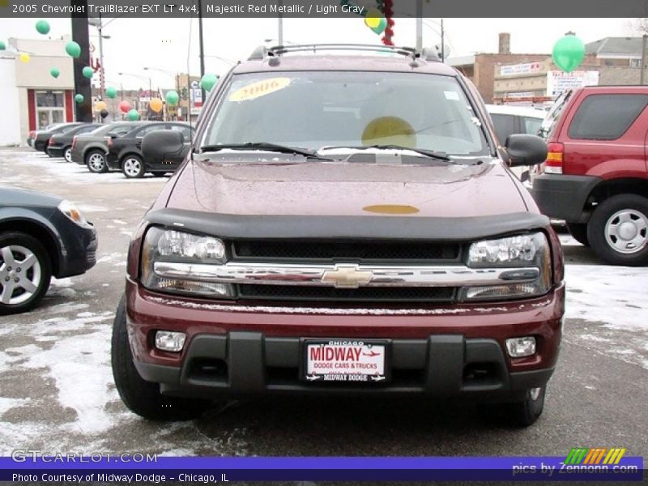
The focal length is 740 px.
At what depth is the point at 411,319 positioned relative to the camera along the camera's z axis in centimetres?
286

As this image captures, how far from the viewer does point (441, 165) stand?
3744 millimetres

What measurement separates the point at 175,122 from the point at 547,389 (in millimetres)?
18319

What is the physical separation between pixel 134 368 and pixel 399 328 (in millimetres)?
1323

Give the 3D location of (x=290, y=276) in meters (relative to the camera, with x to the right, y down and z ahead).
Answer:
(-0.13, 0.13, 2.87)

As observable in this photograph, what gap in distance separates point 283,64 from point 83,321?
99.2 inches

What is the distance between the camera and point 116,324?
3.55 metres

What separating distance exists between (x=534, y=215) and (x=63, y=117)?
56107 millimetres

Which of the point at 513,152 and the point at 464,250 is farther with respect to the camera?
the point at 513,152

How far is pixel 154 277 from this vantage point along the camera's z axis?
3004 millimetres

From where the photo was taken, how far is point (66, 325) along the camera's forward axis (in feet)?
17.9

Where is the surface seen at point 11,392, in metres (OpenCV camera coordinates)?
(-1.72, 0.82, 4.05)

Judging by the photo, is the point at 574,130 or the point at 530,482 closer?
the point at 530,482

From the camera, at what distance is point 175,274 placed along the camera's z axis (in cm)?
296

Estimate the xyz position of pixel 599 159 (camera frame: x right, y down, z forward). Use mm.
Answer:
(2941, -894, 7852)

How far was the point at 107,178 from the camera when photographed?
20.8 metres

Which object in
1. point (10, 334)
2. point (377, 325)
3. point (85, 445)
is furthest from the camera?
point (10, 334)

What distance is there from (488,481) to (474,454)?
8.7 inches

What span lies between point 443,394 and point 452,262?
20.7 inches

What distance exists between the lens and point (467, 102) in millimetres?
4359

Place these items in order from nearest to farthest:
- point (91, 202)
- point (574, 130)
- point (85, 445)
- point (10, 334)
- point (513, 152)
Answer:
point (85, 445), point (513, 152), point (10, 334), point (574, 130), point (91, 202)

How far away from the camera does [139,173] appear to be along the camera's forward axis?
20422 mm
